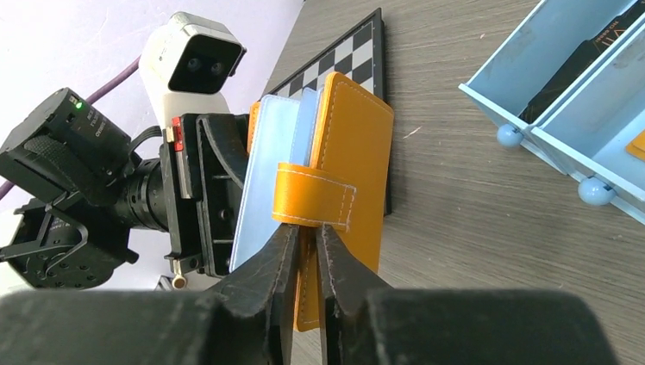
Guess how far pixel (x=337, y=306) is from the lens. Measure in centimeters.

6.8 cm

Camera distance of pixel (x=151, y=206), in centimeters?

25.1 cm

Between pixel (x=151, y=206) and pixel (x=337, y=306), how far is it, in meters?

0.220 m

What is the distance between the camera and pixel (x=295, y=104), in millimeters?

164 mm

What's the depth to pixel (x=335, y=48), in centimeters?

57.4 cm

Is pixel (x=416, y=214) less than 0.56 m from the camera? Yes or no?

yes

